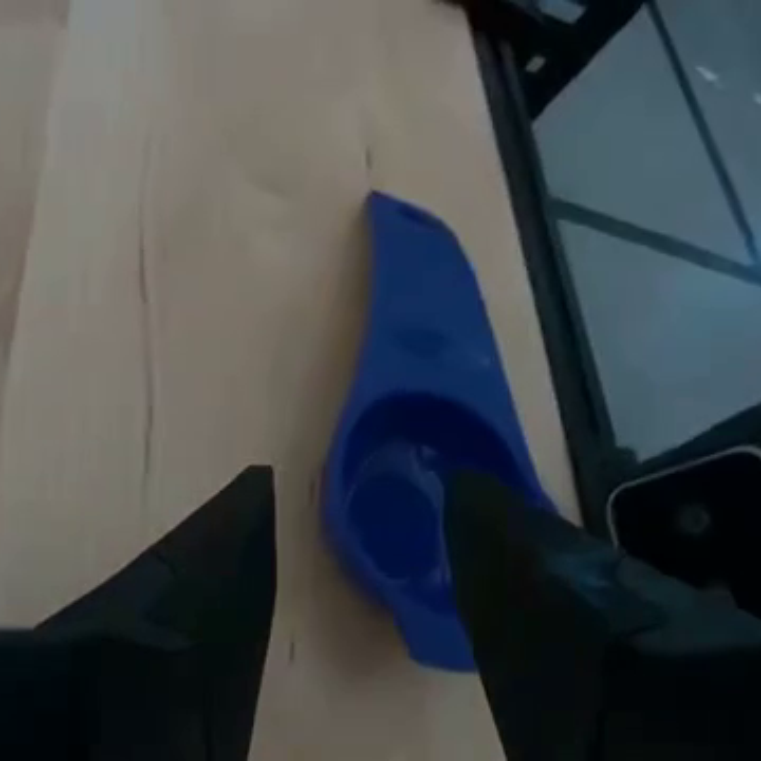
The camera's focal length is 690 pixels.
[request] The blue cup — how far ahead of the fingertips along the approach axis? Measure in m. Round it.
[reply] about 0.04 m
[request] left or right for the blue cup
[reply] right
